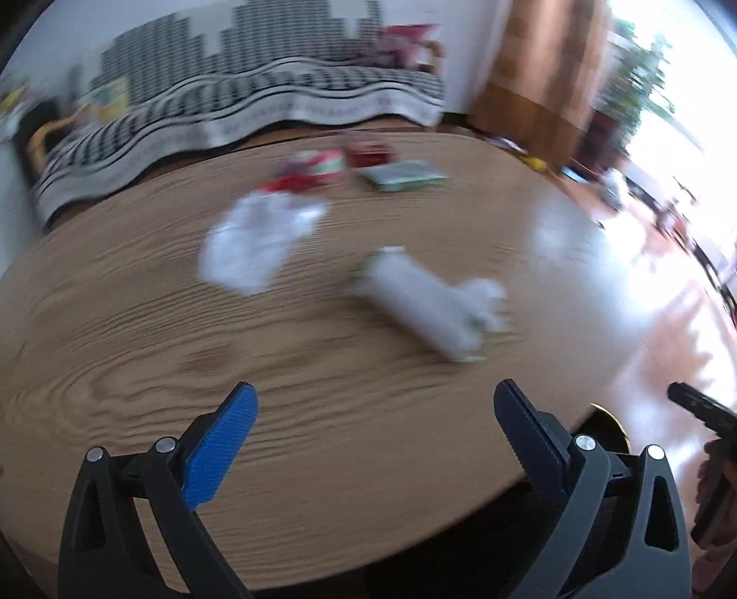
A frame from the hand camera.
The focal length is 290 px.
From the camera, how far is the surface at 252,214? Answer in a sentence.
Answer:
From where the picture was taken, the surface at 252,214 is about 0.232 metres away.
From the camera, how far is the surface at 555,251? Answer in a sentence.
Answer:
From where the picture was taken, the surface at 555,251 is about 0.313 metres away.
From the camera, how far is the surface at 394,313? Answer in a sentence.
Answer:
From where the picture was taken, the surface at 394,313 is about 0.217 metres away.
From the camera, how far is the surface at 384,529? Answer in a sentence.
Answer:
From where the picture was taken, the surface at 384,529 is about 0.137 metres away.
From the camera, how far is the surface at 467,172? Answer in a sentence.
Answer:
From where the picture was taken, the surface at 467,172 is about 0.415 metres away.
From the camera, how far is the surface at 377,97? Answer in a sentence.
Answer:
From where the picture was taken, the surface at 377,97 is about 0.861 metres away.
